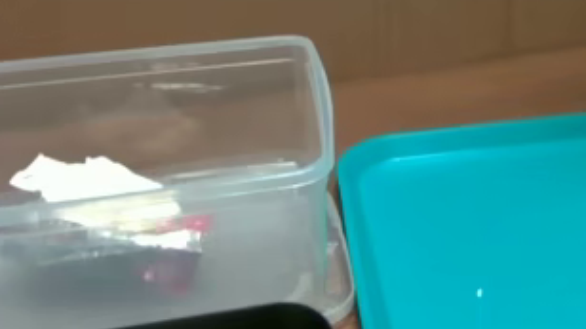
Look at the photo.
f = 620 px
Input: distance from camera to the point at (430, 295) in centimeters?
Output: 34.3 centimeters
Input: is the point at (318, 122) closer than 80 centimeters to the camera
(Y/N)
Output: Y
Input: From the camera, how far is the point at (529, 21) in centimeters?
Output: 62.8 centimeters
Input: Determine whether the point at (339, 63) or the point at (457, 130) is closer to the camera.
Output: the point at (457, 130)
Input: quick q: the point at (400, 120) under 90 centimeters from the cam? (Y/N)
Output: Y
